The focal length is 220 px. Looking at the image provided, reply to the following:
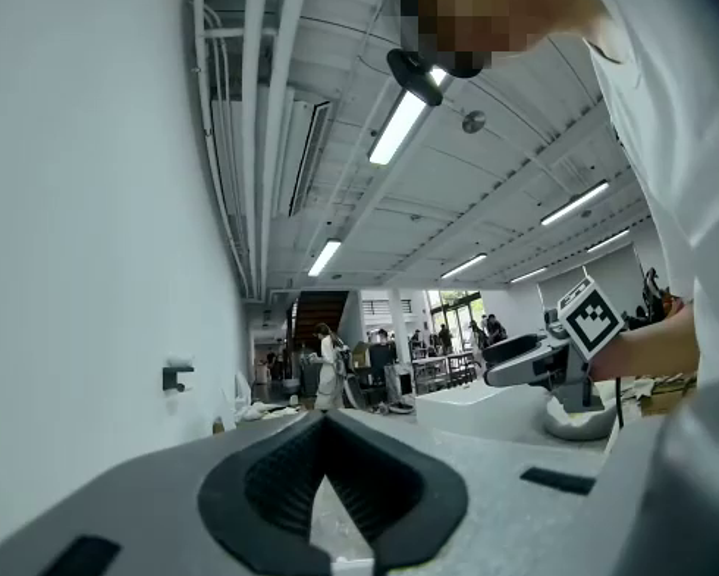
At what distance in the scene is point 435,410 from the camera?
2078mm

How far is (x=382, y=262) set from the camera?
462.4cm

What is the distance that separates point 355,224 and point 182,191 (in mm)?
2075

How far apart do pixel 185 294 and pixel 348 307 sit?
4.181 metres

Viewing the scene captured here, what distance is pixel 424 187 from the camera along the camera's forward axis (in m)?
2.611

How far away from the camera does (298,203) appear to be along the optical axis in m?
2.196

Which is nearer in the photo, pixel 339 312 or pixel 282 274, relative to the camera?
pixel 282 274

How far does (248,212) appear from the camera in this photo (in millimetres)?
1908

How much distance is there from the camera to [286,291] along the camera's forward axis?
443.0 centimetres

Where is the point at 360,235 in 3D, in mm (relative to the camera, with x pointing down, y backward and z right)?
(-827, -3496, 22)

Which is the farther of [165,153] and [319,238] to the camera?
[319,238]

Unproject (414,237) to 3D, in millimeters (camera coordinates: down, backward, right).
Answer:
(-871, -3817, 956)

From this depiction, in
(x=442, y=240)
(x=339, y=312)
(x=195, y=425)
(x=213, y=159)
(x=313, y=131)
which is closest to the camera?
(x=195, y=425)

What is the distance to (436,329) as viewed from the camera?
5110 mm

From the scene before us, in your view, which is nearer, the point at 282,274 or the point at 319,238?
the point at 319,238

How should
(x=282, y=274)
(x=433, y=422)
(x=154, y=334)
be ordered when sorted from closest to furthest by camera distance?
(x=154, y=334)
(x=433, y=422)
(x=282, y=274)

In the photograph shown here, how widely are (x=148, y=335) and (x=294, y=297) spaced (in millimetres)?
4270

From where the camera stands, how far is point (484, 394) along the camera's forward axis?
77.89 inches

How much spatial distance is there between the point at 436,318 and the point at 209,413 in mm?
4902

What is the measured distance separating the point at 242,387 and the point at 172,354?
99.29 inches

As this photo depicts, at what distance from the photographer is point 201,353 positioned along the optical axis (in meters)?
1.301

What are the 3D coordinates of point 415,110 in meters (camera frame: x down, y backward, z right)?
(-1.223, -1.336, 0.431)

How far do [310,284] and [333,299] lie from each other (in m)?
0.788
